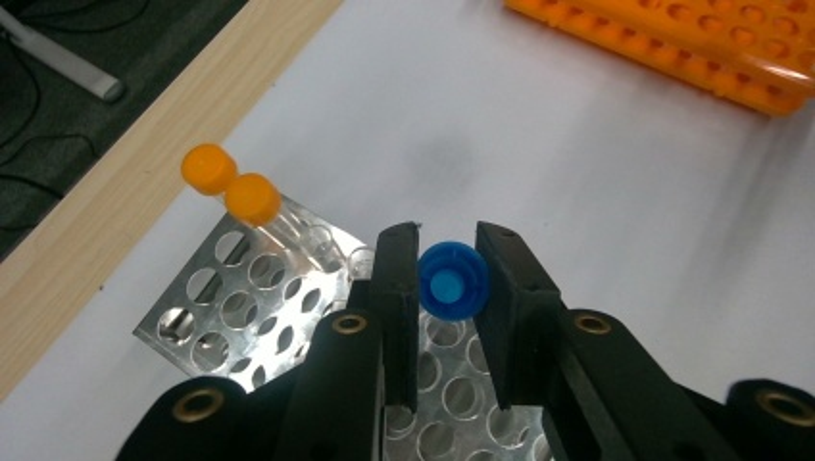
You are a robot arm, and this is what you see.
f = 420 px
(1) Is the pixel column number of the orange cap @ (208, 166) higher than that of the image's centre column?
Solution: no
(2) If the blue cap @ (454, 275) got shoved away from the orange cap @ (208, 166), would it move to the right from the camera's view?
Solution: yes
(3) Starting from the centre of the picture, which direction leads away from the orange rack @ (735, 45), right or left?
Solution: left
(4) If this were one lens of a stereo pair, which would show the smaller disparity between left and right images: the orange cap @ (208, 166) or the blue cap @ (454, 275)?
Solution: the orange cap
